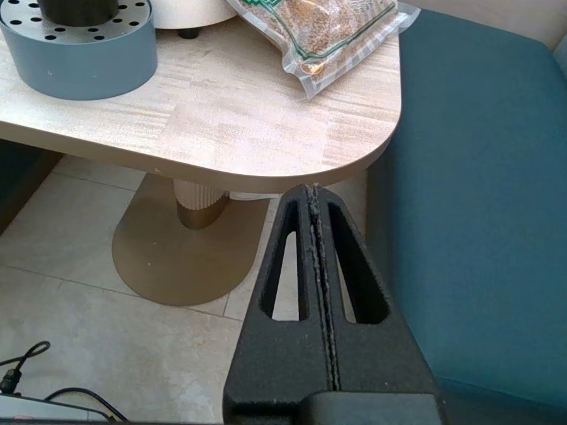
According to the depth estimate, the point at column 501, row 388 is 22.2 inches from the camera.
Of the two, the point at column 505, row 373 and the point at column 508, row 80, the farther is the point at column 508, row 80.
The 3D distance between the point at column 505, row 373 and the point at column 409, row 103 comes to 23.5 inches.
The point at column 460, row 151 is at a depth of 33.4 inches.
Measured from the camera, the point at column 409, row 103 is 36.7 inches away.
